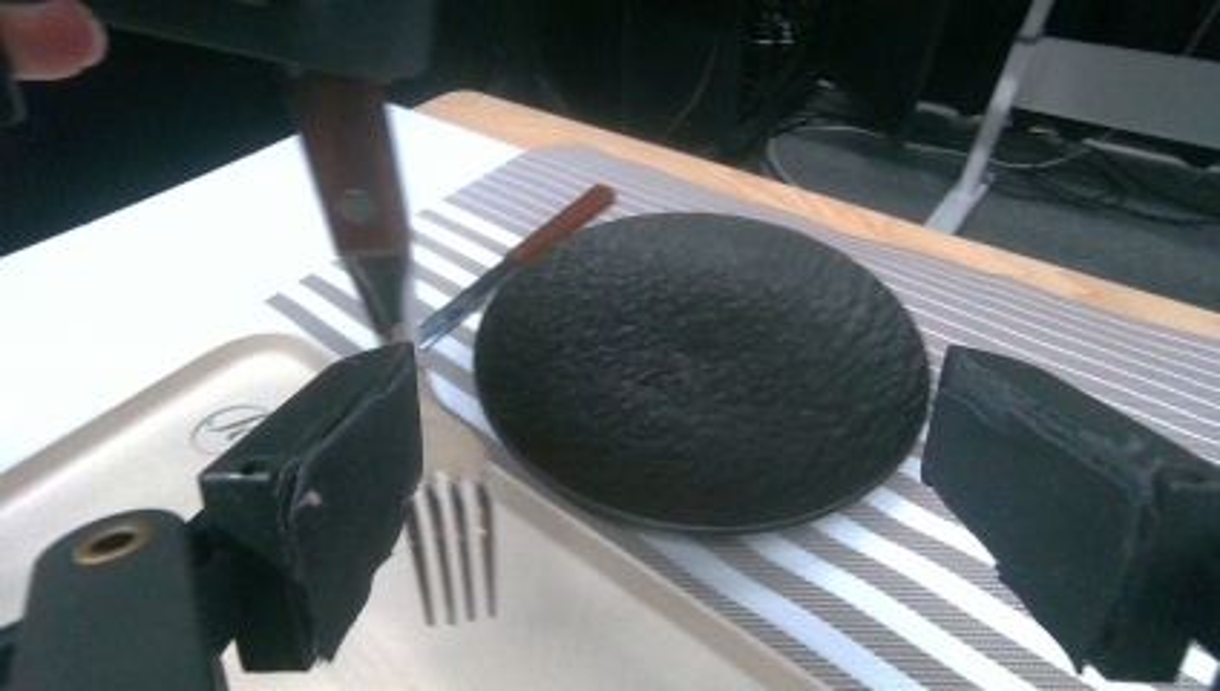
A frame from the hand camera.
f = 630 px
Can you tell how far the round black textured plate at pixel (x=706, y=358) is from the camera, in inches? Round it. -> 12 inches
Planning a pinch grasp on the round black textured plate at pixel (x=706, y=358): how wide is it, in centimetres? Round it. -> 20 centimetres
